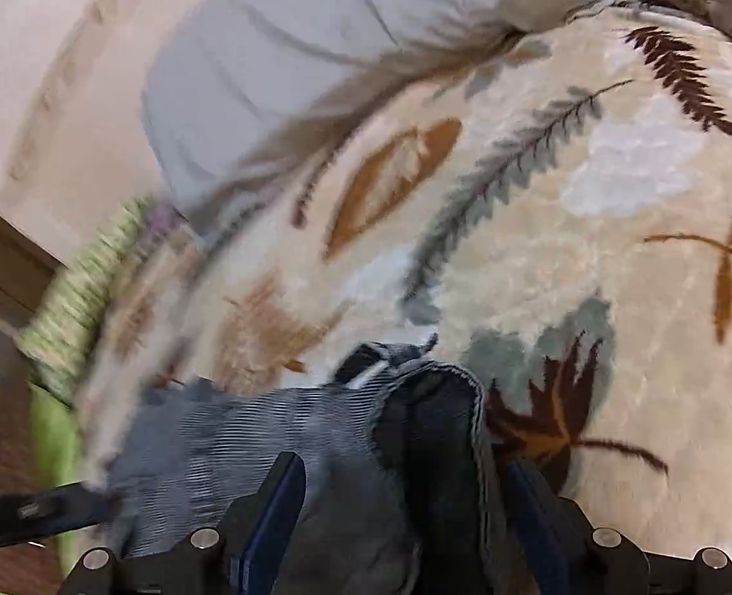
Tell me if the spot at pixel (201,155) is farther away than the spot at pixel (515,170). Yep.
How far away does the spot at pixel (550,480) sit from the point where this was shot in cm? 12 centimeters.
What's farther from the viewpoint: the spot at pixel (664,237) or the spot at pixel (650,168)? The spot at pixel (650,168).
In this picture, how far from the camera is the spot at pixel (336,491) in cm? 13 centimeters.
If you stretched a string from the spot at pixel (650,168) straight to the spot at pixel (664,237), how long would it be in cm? 6 centimeters.
